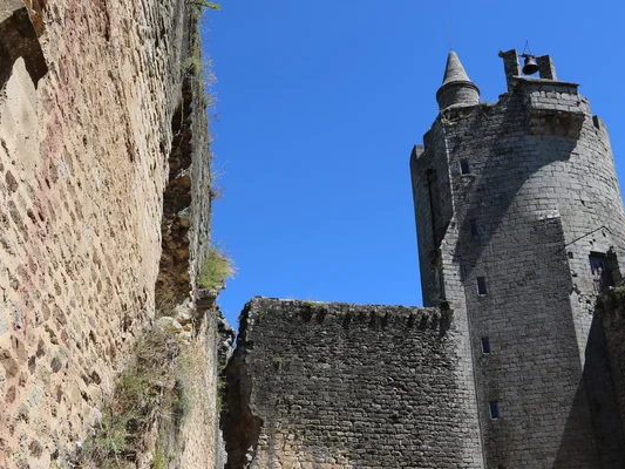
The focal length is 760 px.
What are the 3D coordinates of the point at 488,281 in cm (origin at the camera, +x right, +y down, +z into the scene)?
(440, 119, 1906)

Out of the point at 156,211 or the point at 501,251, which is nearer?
the point at 156,211

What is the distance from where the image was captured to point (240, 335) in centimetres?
1777

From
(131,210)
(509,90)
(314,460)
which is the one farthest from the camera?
(509,90)

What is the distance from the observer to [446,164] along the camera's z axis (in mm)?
20705

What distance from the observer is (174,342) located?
5.68 meters

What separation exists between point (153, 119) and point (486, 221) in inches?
585

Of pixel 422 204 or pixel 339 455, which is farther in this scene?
pixel 422 204

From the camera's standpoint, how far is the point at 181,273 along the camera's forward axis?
7169 millimetres

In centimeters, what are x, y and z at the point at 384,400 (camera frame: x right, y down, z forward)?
(167, 386, 1776)

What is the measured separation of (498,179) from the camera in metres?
20.0

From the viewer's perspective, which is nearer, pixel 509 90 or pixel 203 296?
pixel 203 296

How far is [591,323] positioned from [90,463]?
16420mm

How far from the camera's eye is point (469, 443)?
17674 millimetres

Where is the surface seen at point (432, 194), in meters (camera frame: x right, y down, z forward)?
(3.36, -1.14, 21.41)

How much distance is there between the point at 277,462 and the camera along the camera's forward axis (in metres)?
16.5

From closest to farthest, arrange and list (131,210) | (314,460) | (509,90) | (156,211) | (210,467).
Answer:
1. (131,210)
2. (156,211)
3. (210,467)
4. (314,460)
5. (509,90)

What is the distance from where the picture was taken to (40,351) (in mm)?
3088

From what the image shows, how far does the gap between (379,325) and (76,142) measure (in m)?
15.4

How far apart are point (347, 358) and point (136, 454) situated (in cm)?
1366

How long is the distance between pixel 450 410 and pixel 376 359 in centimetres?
210

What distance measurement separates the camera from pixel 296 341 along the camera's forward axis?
58.7 ft

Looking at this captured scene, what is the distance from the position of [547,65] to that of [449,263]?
22.2ft
